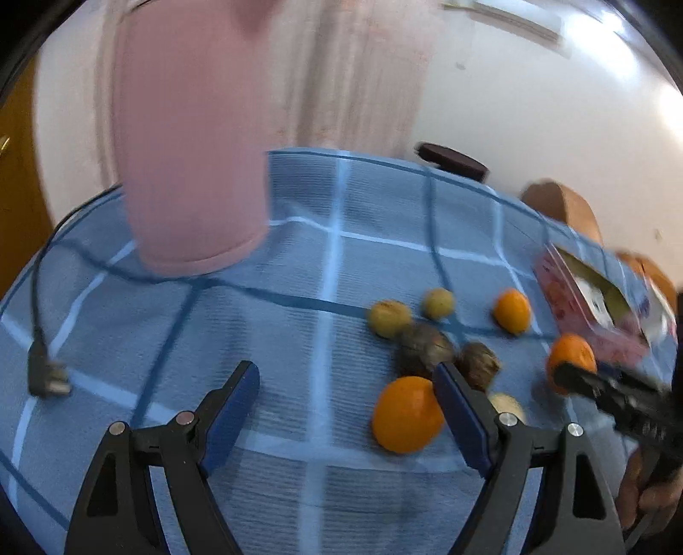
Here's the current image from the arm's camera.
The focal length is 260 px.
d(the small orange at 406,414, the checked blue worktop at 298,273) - 134 millimetres.
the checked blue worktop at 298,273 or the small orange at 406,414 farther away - The checked blue worktop.
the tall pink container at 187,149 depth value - 125 millimetres.
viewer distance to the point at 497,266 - 268 millimetres.
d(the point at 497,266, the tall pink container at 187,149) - 318 millimetres.
